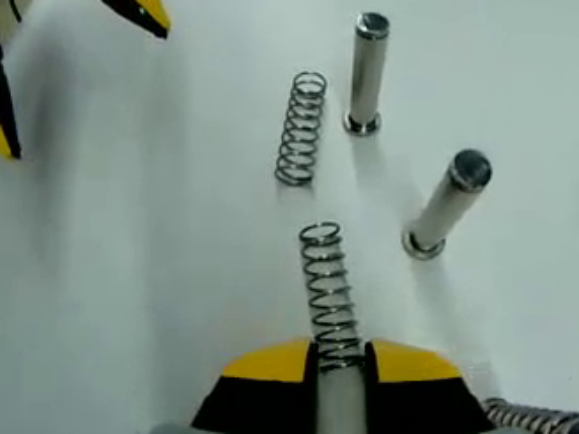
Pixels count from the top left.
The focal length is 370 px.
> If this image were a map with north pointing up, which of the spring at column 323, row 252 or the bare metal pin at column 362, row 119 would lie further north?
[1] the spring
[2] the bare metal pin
[2] the bare metal pin
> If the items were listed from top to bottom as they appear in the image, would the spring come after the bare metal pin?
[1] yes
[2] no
[1] yes
